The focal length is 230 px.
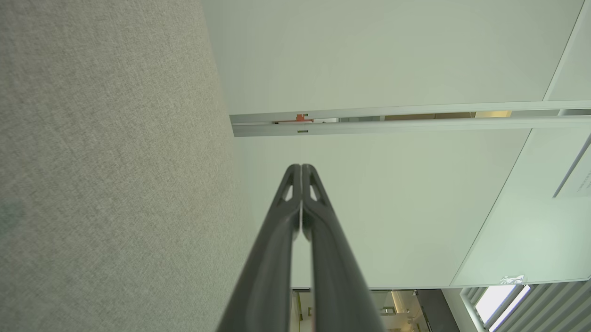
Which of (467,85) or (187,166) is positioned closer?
(187,166)

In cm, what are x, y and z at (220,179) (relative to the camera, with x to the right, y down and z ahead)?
(-11.4, 2.0, 35.0)

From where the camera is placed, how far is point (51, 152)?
127mm

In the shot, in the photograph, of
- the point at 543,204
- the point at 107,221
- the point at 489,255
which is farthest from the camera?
the point at 489,255

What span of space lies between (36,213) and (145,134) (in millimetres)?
97

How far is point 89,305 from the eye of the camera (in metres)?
0.149

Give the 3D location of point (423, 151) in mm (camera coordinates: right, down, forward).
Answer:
(431, -48, 770)

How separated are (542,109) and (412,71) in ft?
1.427

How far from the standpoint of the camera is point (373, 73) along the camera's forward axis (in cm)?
65.1

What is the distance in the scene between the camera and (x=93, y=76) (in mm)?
150

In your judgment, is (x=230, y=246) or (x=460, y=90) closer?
(x=230, y=246)

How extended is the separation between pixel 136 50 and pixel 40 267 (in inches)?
6.71

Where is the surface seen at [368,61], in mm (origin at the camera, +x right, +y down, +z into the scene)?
(204, -292, 635)

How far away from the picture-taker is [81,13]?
140 mm

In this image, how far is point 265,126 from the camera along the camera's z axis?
75.7 cm

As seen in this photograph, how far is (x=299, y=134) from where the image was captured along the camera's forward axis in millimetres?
760

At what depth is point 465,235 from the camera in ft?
3.096

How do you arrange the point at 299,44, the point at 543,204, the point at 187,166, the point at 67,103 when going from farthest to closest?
the point at 543,204, the point at 299,44, the point at 187,166, the point at 67,103

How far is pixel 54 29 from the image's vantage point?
0.408 ft

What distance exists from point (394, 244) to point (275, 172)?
0.622 metres

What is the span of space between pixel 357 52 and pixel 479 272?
3.763 ft

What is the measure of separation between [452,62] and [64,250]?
2.717ft
